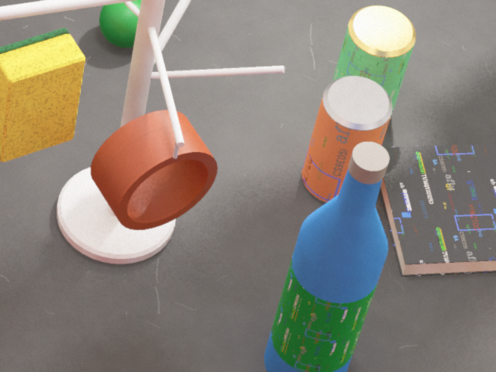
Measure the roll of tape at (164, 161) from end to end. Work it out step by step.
Real size ≈ 9.2 cm
Edges: (106, 201), (200, 138)
Size in pixels = √((200 - 106)² + (201 - 138)²) = 113 px
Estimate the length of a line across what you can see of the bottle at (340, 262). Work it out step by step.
Real size ≈ 7.4 cm
Edges: (295, 249), (379, 274)
Size in pixels = √((379 - 295)² + (274 - 249)²) = 88 px
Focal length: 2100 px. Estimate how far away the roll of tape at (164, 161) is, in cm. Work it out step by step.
Depth = focal length × real size / size in pixels = 2100 × 9.2 / 113 = 171.0 cm
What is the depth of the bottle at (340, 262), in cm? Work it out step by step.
Depth = focal length × real size / size in pixels = 2100 × 7.4 / 88 = 176.6 cm
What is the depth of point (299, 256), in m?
1.756
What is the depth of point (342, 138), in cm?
194.2
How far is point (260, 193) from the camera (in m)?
2.017
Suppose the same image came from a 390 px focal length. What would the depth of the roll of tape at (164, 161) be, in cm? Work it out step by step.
Depth = focal length × real size / size in pixels = 390 × 9.2 / 113 = 31.8 cm
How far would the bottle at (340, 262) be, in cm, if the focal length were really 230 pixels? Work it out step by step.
Depth = focal length × real size / size in pixels = 230 × 7.4 / 88 = 19.3 cm
